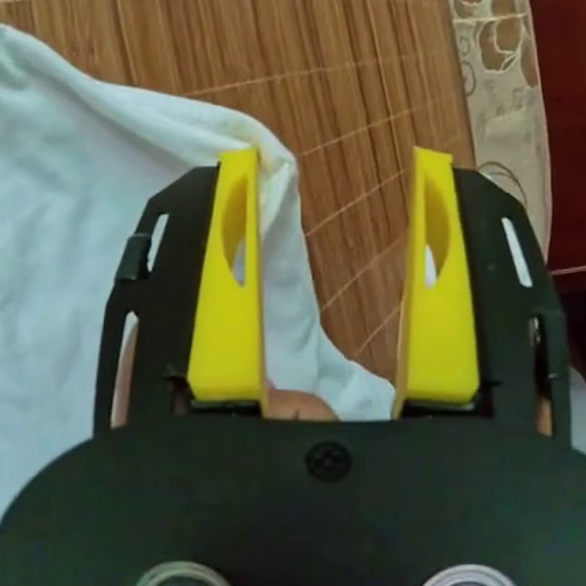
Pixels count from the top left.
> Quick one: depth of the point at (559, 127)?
Roughly 57.6 cm from the viewpoint.
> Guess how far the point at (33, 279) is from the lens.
17.4 cm from the camera.
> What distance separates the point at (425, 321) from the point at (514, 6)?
68.4 cm
